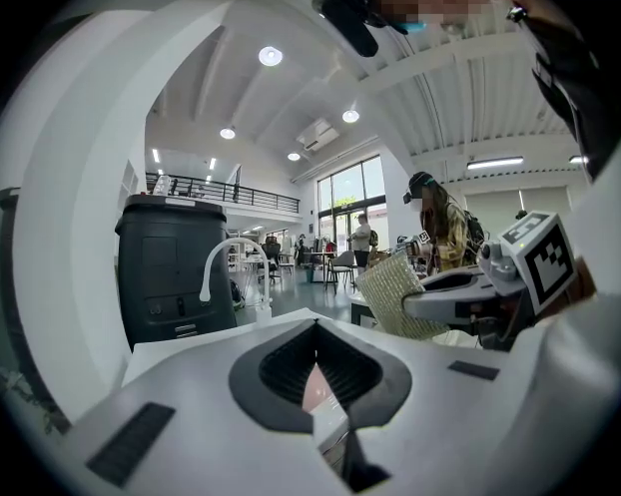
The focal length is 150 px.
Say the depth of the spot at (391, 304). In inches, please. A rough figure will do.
7 inches
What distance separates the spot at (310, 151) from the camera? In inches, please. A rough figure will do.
220 inches
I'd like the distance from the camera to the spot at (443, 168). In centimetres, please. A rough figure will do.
242 centimetres
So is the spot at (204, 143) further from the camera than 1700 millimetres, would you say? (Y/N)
Y
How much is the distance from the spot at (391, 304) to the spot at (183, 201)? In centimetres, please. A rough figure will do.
78 centimetres
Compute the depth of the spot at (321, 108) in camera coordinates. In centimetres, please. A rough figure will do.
353 centimetres
